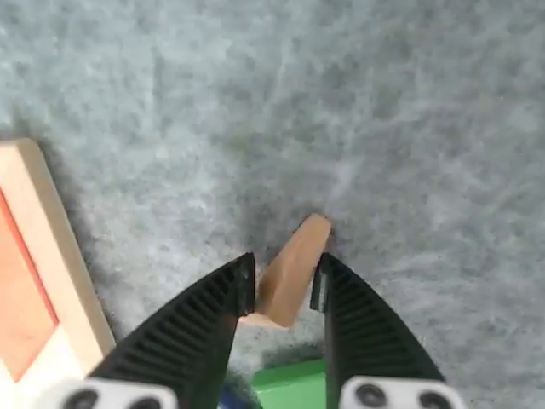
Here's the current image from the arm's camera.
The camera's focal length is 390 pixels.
In camera coordinates, the spot at pixel <117, 192> has a depth of eleven centimetres.
Seen from the camera, the spot at pixel <261, 38> lies at a depth of nine centimetres.
The spot at pixel <154, 175> has a depth from the camera of eleven centimetres.
The straight-line distance between the spot at pixel <117, 192> and the spot at pixel <256, 92> is five centimetres.
As far as I can tell, the spot at pixel <53, 239> is eleven centimetres from the camera.
From where the picture was taken, the spot at pixel <256, 92> is about ten centimetres away.
As far as I can tell, the spot at pixel <121, 164> is eleven centimetres from the camera.
The distance between the lens and the spot at pixel <492, 219> is eleven centimetres.
